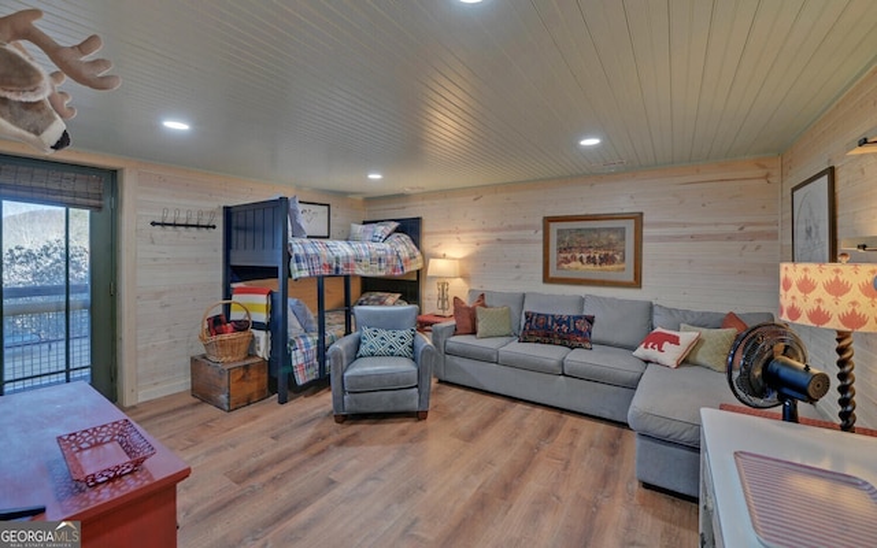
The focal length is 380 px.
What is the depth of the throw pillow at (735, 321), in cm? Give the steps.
Edges: (723, 318), (748, 326)
True size ≈ 21.9 cm
Size in the image = √((748 - 723)² + (326 - 318)²) = 26 px
Distance from the camera = focal length × true size / size in the image = 380 × 21.9 / 26 = 320.1 cm
